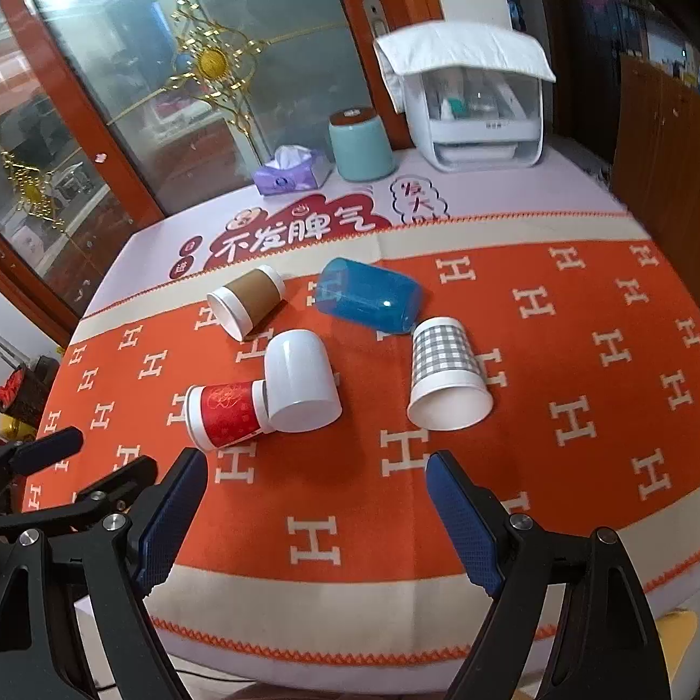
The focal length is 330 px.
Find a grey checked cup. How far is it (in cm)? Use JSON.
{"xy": [448, 372], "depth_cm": 24.9}
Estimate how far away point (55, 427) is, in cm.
47.3
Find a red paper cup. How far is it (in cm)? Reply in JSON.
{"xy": [230, 413], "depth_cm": 30.6}
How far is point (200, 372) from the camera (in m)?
0.423
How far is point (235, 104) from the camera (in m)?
0.561
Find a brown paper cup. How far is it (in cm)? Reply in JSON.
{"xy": [246, 302], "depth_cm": 38.8}
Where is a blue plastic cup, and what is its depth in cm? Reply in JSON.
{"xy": [367, 294], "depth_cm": 34.0}
